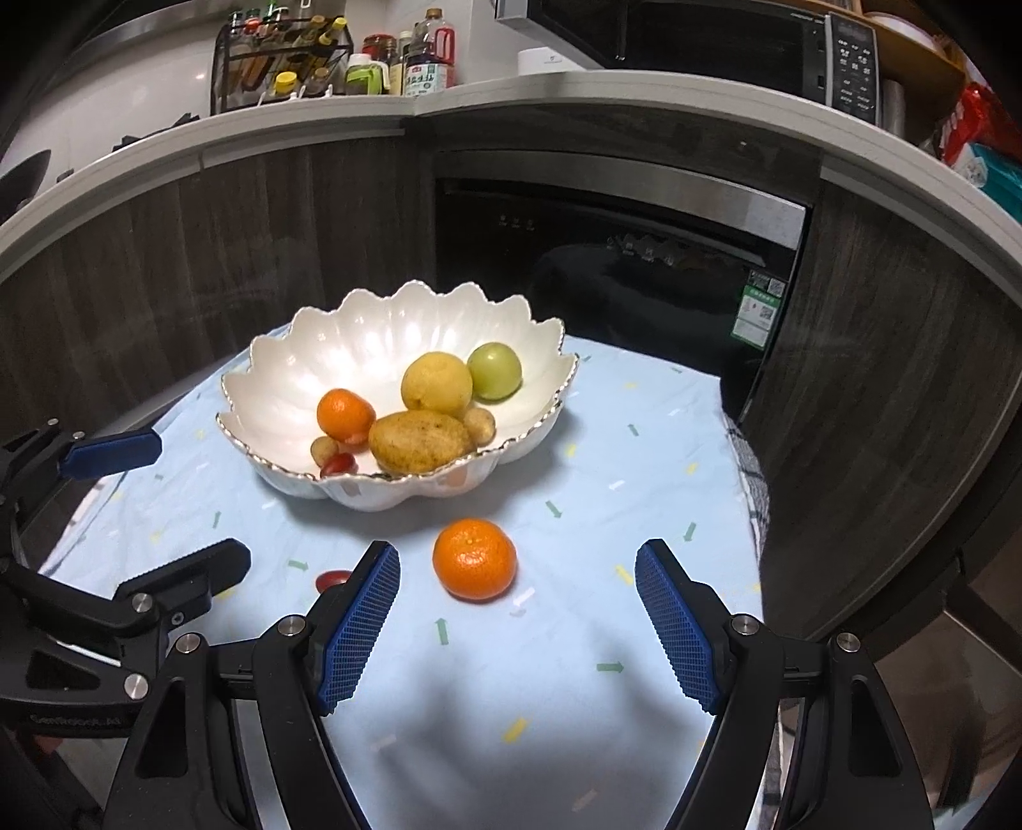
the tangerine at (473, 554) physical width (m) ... 0.044
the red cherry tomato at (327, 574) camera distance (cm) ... 19.6
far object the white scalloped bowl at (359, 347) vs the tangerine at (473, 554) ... white scalloped bowl
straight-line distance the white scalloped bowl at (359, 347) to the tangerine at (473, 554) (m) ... 0.270
